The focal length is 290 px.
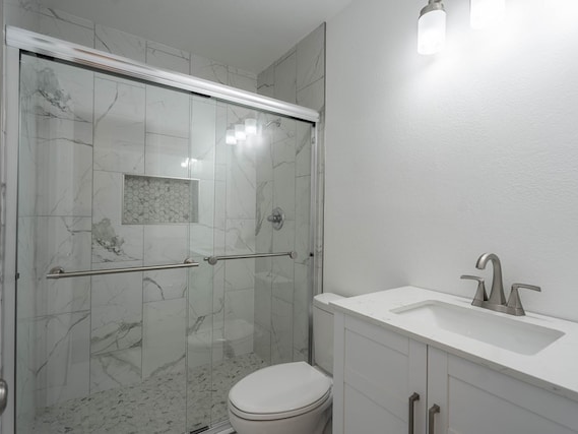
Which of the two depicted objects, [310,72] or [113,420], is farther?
[310,72]

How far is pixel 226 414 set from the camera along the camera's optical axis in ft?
5.44

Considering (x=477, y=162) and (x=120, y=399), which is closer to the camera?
(x=477, y=162)

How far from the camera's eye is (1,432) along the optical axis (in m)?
1.10

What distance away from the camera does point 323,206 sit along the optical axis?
1.89 metres

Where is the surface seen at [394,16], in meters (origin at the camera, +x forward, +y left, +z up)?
(1.42, -0.52, 0.98)

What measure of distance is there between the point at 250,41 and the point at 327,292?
72.5 inches

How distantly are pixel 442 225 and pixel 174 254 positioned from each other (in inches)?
52.9

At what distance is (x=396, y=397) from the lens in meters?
0.83

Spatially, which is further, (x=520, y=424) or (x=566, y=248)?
(x=566, y=248)

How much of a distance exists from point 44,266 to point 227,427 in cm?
125

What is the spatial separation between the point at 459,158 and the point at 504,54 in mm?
379

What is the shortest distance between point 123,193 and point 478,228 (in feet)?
5.65

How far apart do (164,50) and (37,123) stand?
1170mm

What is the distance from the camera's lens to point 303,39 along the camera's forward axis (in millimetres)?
2055

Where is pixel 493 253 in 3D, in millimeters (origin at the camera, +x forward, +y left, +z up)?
(1039, -735, -131)

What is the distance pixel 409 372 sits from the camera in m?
0.80

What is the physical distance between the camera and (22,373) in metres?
1.22

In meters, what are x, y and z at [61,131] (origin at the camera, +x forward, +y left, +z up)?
(1.55, 1.18, 0.45)

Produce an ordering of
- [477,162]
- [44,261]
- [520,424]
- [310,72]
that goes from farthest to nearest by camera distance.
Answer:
[310,72]
[44,261]
[477,162]
[520,424]

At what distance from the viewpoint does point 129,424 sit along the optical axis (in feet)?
5.19

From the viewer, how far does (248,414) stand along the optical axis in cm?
118

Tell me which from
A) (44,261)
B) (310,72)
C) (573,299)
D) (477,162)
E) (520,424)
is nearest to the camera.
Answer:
(520,424)
